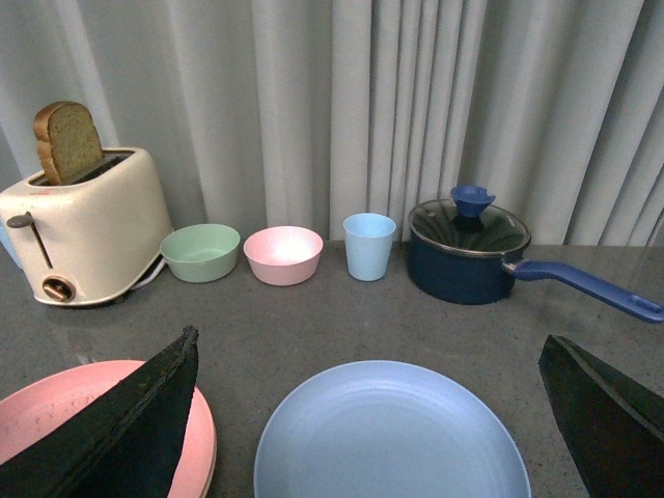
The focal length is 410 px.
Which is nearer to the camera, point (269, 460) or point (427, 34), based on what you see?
point (269, 460)

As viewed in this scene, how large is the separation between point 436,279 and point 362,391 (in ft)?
0.688

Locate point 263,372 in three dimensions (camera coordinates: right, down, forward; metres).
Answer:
(-0.077, 0.131, 0.456)

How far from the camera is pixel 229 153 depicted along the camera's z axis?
65.3 cm

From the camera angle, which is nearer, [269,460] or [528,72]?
[269,460]

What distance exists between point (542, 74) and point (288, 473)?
1.936ft

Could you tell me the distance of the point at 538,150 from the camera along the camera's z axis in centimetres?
65.2

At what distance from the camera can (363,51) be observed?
21.17 inches

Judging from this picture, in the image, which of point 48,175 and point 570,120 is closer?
point 48,175

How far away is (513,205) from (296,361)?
1.489 ft

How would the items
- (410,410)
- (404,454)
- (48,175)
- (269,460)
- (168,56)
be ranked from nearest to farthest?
(269,460), (404,454), (410,410), (48,175), (168,56)

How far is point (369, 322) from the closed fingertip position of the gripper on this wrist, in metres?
0.438

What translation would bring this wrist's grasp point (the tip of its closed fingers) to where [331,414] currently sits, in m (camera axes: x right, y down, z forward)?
(-0.009, 0.133, 0.298)

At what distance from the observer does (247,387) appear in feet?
1.439

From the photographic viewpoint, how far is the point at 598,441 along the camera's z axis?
0.081 meters

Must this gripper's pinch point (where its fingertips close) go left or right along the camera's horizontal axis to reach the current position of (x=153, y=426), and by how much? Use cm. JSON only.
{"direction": "left", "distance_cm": 4.2}

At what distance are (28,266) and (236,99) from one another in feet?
1.175

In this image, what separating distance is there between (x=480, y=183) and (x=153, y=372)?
67.1 cm

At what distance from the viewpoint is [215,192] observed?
674 millimetres

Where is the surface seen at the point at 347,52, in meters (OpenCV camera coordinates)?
(0.019, -0.266, 0.542)

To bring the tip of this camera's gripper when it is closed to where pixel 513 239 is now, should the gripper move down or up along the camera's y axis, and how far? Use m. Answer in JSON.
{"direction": "up", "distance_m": 0.042}

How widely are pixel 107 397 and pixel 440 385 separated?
0.385 metres

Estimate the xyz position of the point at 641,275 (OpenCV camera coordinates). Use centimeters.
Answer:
(47.9, 3.3, 63.3)

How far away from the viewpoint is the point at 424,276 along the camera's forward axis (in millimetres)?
576

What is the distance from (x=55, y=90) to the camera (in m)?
0.631

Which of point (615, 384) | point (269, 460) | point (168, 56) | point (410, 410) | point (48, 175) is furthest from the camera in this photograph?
point (168, 56)

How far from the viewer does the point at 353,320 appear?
1.751 ft
